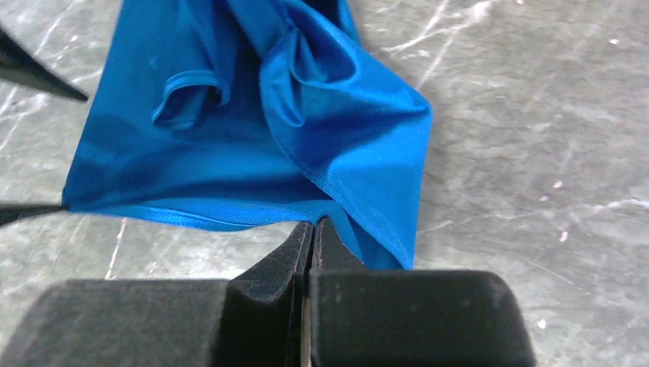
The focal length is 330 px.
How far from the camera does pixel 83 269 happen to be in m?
0.281

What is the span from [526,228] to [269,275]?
0.235 metres

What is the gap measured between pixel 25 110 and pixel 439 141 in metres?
0.361

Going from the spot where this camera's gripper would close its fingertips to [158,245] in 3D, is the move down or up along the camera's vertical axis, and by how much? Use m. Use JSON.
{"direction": "down", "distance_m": 0.034}

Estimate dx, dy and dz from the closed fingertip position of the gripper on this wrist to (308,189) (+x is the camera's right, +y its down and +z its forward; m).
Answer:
(-0.011, -0.013, 0.113)

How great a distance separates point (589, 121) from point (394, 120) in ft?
0.482

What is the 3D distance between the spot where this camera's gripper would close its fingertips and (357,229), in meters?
0.106

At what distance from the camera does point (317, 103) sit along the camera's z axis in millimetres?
260

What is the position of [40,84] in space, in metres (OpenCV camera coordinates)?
(-0.188, -0.063, 0.213)

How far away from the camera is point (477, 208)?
0.253m

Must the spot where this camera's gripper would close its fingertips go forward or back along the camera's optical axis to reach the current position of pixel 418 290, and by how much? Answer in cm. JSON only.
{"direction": "back", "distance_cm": 11.7}

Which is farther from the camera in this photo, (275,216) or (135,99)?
(135,99)

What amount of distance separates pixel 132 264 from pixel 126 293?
11.45 inches

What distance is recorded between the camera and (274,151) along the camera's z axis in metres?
0.268

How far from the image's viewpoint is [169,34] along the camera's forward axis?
0.273 m

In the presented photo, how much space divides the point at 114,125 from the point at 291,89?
152 mm

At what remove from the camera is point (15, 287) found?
0.285 metres

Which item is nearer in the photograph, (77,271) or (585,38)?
(585,38)

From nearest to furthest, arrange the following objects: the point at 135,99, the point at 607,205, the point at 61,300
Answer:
the point at 61,300, the point at 607,205, the point at 135,99

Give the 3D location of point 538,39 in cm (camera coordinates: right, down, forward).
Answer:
(16.2, -11.1, 25.6)

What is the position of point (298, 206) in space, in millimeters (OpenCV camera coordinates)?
(-24, 19, 253)

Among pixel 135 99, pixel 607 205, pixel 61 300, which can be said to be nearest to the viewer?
pixel 61 300

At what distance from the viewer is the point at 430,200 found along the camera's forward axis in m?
0.257

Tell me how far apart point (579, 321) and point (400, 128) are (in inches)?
7.66

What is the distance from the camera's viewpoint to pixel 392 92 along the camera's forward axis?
0.835 ft

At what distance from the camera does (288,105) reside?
259mm
